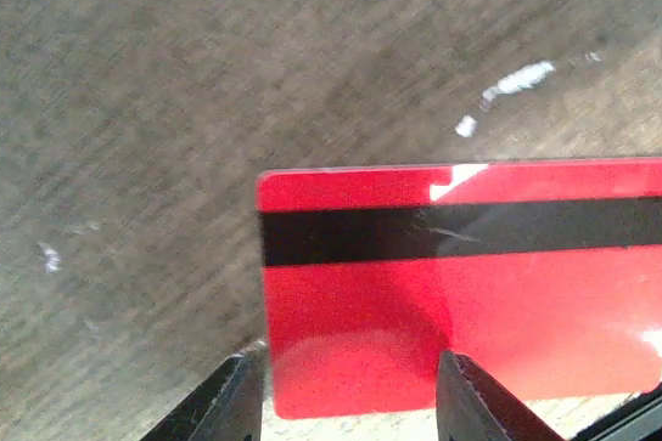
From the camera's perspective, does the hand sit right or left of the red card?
left
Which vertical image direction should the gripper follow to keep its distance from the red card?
down
